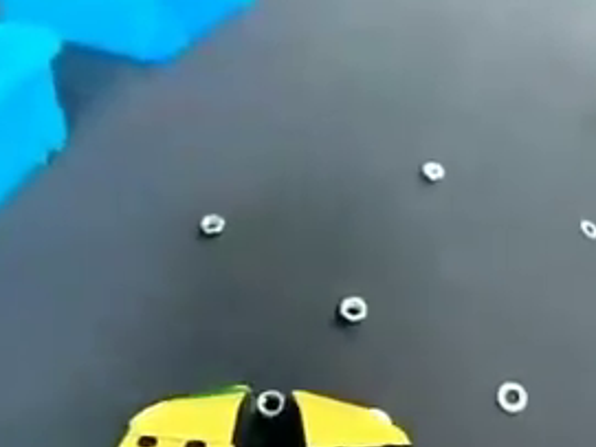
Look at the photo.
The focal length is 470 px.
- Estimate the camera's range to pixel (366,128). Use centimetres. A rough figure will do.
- Roughly 21 cm.
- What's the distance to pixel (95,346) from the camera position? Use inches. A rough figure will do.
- Looks like 5 in.
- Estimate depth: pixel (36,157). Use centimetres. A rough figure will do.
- 18 cm, roughly.
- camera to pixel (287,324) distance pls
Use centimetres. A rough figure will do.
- Roughly 14 cm.
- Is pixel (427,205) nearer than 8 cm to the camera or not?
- No.
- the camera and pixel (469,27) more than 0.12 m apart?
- Yes.
